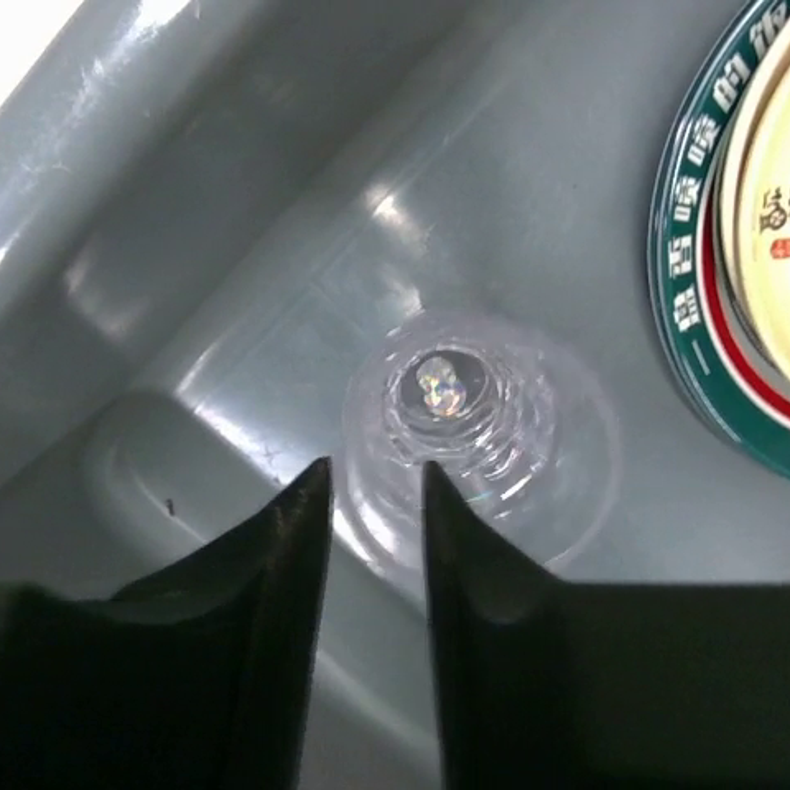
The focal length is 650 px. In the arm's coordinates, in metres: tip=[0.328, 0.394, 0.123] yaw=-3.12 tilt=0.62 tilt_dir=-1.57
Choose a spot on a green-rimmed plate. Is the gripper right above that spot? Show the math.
Green-rimmed plate: at (739, 394)
Going straight down, the gripper lands at: (384, 374)
Error right in the picture ≈ 0.124 m
Error up in the picture ≈ -0.002 m
Picture right, in the arm's axes = (cos(yaw), sin(yaw)) = (cos(-3.12), sin(-3.12)) = (-1.000, -0.022)
Picture up, in the arm's axes = (-sin(yaw), cos(yaw)) = (0.022, -1.000)
Move = error right * picture right + error up * picture up = 0.124 * (-1.000, -0.022) + (-0.002) * (0.022, -1.000) = (-0.124, -0.001) m
Target = tip + move = (0.328, 0.394) + (-0.124, -0.001) = (0.204, 0.393) m
Length of the move = sqrt((-0.124)^2 + (-0.001)^2) = 0.124 m
Lined up (within 0.02 m)? 0.124 >= 0.02, so no
